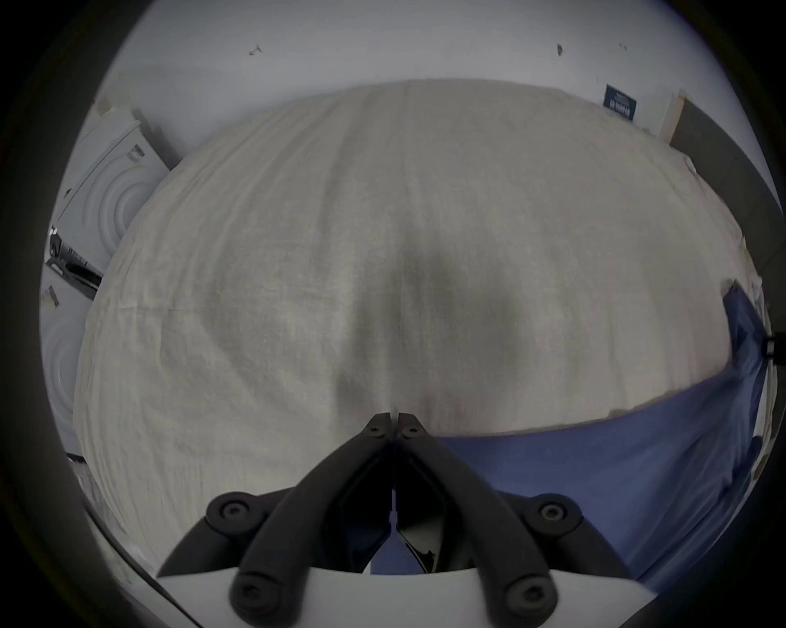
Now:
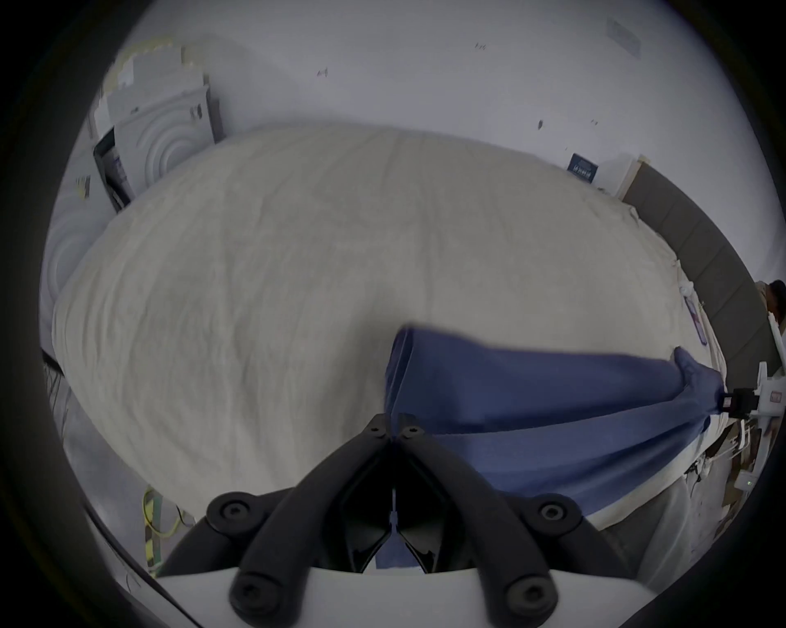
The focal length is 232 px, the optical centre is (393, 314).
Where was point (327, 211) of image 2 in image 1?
[223, 374]
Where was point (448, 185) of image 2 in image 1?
[461, 204]
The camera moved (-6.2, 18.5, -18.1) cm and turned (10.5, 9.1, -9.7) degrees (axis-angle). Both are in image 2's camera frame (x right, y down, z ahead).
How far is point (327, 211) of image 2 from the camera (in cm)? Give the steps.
Same point in image 1: (223, 374)
Lens distortion: too large to triangulate
Depth by eye ≈ 28.9 cm
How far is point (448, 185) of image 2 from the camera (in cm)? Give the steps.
Same point in image 1: (461, 204)
Lens distortion: too large to triangulate
Depth by eye ≈ 37.1 cm
